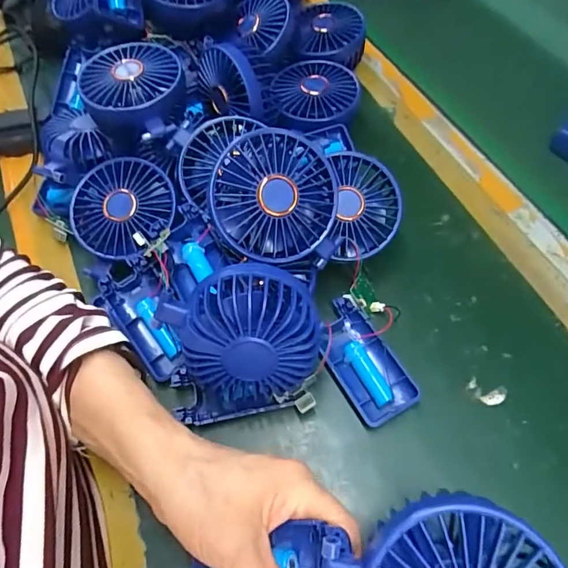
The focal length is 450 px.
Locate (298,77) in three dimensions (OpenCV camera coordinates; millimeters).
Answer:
(14, -204, 440)

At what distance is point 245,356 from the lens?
26.3cm

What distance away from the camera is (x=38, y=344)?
269 mm

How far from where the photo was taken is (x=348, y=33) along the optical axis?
476 millimetres

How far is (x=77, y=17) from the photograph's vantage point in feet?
1.48

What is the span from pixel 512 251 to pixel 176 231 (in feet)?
0.90

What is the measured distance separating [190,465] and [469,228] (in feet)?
0.99

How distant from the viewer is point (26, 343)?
0.27 metres

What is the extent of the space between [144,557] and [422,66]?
2.676ft

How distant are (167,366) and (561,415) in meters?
0.28

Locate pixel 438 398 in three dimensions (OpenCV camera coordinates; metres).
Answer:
(0.111, 0.083, 0.322)

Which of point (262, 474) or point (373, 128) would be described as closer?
point (262, 474)

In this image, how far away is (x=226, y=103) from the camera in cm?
40.4

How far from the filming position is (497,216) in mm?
387

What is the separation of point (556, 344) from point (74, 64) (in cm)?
52.6

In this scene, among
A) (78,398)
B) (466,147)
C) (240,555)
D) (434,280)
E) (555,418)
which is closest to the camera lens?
(240,555)

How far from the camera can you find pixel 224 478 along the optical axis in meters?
0.22

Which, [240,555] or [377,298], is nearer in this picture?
[240,555]

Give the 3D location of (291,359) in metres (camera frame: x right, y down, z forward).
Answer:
(0.005, 0.045, 0.266)

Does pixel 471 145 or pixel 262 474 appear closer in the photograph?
pixel 262 474

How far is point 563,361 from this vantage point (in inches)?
12.73

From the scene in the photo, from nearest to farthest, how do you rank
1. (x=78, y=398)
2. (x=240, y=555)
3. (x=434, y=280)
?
(x=240, y=555)
(x=78, y=398)
(x=434, y=280)

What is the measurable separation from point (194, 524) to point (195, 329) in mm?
101
